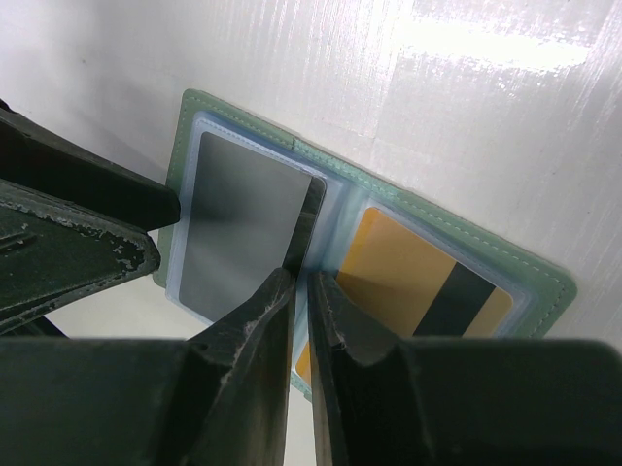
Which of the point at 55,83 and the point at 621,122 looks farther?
the point at 55,83

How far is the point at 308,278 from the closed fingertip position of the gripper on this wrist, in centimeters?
0.2

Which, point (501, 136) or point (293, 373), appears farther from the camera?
point (293, 373)

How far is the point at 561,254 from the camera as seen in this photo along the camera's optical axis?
0.11 meters

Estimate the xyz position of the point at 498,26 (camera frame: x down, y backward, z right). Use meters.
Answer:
(-0.056, -0.104, 0.052)

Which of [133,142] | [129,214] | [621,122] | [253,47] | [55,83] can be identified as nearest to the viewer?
[621,122]

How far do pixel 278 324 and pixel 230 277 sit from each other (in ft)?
0.28

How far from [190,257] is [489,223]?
0.13 metres

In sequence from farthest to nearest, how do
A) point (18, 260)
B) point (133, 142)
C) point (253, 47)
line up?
point (133, 142), point (253, 47), point (18, 260)

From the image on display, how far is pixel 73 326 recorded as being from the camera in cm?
28.2

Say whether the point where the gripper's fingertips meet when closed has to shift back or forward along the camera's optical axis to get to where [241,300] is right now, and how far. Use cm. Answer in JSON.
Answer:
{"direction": "forward", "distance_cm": 2.6}

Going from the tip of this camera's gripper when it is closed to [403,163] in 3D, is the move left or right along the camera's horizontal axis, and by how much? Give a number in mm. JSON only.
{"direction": "right", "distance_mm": 34}

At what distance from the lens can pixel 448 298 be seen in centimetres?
12.6

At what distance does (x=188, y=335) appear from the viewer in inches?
8.27

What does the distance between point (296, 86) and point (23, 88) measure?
0.20 metres

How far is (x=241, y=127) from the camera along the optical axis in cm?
15.3

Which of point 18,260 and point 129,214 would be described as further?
point 129,214

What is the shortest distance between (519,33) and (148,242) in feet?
0.42

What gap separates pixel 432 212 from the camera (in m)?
0.12

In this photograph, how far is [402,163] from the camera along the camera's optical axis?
0.415 feet

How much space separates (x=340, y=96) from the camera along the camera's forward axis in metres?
0.13

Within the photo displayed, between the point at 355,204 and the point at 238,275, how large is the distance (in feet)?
0.22

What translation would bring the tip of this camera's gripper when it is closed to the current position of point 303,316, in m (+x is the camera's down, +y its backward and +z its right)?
(0.018, -0.013, 0.000)

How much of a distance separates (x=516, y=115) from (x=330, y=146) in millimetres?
60

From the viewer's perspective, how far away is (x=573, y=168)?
0.336 ft

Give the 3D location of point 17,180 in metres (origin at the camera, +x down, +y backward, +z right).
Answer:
(-0.020, -0.151, -0.117)

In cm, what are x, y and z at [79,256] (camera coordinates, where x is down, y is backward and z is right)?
(0.9, -12.2, -7.4)
